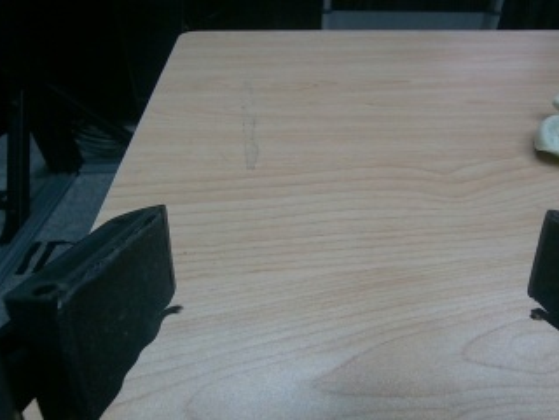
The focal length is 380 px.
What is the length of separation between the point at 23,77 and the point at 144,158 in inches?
41.70

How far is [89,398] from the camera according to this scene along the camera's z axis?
63 mm

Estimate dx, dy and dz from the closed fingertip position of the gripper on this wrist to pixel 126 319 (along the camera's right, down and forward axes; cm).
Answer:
(-4.9, 1.3, -3.9)

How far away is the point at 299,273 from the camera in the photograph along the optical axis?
0.172 meters

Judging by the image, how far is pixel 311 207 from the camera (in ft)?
0.687

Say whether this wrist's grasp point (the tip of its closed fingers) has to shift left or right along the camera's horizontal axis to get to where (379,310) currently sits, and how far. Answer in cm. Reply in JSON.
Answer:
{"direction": "right", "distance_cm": 2.1}

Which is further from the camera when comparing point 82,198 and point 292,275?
point 82,198

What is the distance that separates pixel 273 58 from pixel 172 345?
0.352m

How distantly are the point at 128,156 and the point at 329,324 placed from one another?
179mm

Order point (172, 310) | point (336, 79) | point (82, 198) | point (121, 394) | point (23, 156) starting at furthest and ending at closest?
point (82, 198) > point (23, 156) > point (336, 79) > point (172, 310) > point (121, 394)

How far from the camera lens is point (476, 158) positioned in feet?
0.804

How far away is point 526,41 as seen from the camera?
19.02 inches

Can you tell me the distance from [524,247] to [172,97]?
291mm

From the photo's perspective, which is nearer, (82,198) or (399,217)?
(399,217)

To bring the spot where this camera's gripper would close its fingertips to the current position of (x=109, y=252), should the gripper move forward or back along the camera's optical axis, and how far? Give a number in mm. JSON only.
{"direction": "back", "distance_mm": 42}

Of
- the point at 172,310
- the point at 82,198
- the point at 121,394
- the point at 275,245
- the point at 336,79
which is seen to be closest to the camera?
the point at 121,394

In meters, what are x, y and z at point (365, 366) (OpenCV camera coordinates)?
(0.032, 0.057, 0.135)

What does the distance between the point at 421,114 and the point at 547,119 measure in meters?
0.090

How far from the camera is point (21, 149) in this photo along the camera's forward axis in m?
1.102

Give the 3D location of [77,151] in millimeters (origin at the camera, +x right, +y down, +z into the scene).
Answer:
(-651, -190, 1297)

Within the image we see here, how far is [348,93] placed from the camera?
337 millimetres

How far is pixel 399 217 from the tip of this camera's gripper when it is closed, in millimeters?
98

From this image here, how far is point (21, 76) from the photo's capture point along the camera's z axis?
1.071 meters

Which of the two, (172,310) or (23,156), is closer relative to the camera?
(172,310)

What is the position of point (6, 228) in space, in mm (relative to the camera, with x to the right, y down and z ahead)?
(-723, 49, 1079)

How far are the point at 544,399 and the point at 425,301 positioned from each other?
5.2 centimetres

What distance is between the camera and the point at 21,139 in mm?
1099
